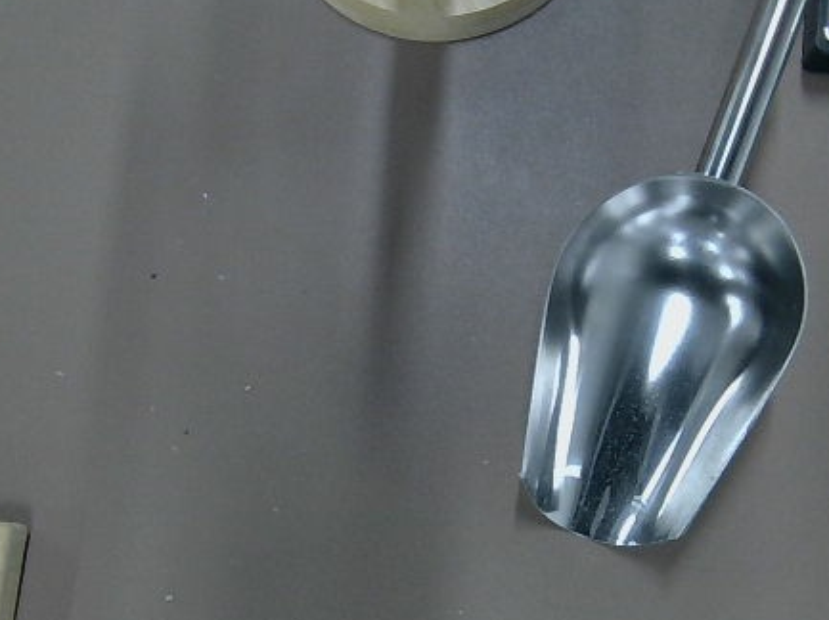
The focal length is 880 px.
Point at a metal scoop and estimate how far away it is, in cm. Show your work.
Position in the image: (669, 385)
Edge pixels: (596, 209), (805, 306)
Size in the image = √((805 − 596)² + (306 − 209)²) = 230 px
Actual size ≈ 8.9 cm
Depth = focal length × actual size ÷ size in the image = 880 × 8.9 ÷ 230 = 34.1 cm
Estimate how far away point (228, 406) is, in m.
0.390
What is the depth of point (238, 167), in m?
0.404
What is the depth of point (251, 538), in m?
0.382
